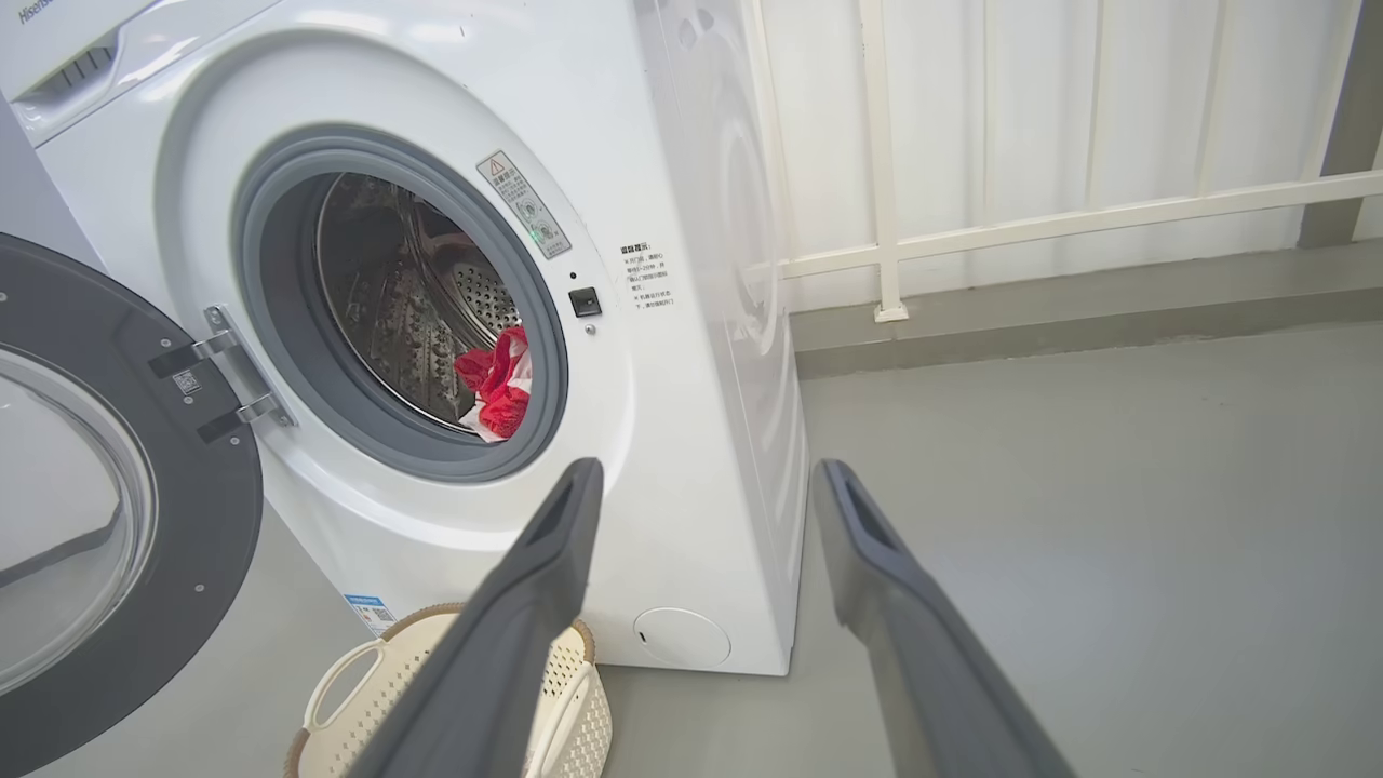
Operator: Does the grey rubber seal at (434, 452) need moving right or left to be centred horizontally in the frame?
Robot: right
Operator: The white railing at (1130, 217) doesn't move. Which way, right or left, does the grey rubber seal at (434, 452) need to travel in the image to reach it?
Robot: right
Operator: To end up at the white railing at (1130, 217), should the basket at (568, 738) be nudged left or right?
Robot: right
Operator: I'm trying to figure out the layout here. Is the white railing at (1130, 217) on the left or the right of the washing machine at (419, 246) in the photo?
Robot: right
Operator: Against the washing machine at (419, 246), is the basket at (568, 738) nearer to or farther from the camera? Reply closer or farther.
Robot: closer
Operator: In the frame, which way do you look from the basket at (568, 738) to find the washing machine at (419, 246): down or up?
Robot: up
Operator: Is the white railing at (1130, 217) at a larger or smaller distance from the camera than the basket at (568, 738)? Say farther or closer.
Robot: farther
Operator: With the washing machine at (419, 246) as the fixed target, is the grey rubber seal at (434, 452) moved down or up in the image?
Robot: up
